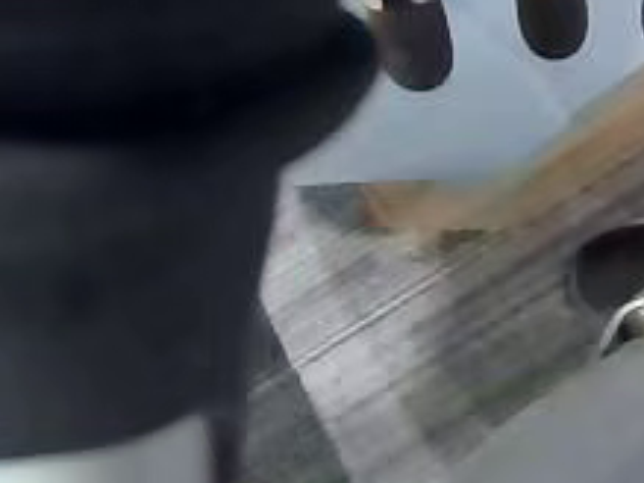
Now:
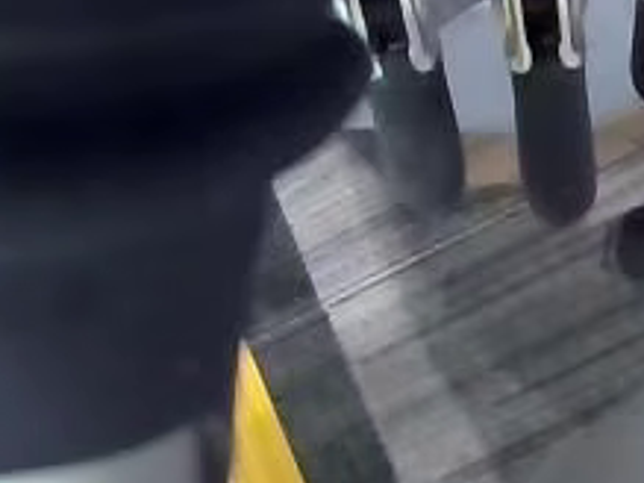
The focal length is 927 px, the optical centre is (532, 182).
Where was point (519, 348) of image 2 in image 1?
[489, 392]
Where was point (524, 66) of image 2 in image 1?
moved
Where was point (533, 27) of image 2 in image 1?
moved
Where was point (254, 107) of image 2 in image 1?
on the gripper
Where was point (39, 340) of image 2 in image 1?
on the gripper
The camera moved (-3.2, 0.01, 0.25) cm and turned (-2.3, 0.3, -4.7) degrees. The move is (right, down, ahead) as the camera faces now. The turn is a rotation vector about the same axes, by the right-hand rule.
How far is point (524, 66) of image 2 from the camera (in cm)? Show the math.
Same point in image 1: it moved, so can't triangulate
Estimated depth ≈ 18.3 cm
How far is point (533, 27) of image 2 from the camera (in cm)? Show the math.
Same point in image 1: it moved, so can't triangulate
Estimated depth ≈ 17.5 cm
